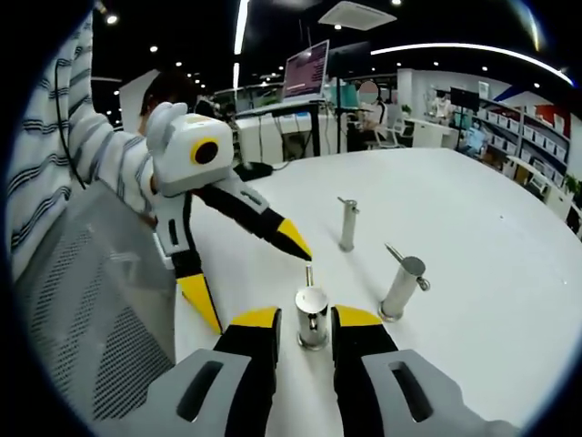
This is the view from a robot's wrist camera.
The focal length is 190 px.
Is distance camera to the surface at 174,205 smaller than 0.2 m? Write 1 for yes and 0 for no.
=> 1
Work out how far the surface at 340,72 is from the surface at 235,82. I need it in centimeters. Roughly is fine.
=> 395
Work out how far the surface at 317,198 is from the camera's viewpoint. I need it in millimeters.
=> 340
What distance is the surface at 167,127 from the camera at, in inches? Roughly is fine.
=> 5
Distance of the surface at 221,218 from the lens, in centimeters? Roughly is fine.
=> 31
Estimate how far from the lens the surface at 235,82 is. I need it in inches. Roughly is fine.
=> 154
